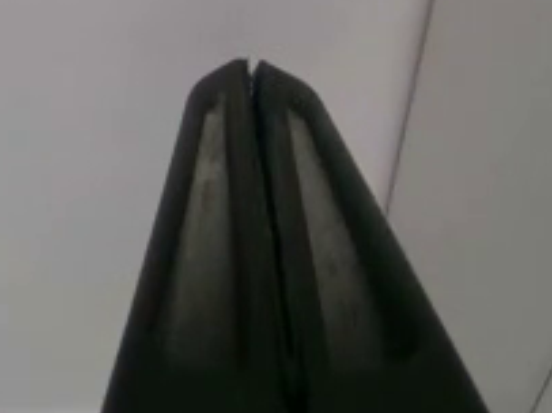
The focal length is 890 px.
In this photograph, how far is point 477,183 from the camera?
1.551 feet

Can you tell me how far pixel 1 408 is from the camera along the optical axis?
74.9cm

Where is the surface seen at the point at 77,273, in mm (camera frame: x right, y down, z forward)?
(-149, 49, 650)

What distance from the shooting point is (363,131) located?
596mm

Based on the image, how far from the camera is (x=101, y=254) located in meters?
0.640

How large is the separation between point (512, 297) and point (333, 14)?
0.198m

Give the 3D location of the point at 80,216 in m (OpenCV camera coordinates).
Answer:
(-0.138, 0.006, 0.610)

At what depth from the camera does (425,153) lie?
1.817 ft

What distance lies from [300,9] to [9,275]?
29.5 centimetres

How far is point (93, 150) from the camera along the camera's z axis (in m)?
0.573

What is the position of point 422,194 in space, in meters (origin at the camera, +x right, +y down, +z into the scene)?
(0.089, -0.009, 0.566)

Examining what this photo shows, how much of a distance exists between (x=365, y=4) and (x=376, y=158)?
0.121 m

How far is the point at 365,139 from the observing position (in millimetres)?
601

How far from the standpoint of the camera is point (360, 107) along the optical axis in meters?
0.581

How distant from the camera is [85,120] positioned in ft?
1.828
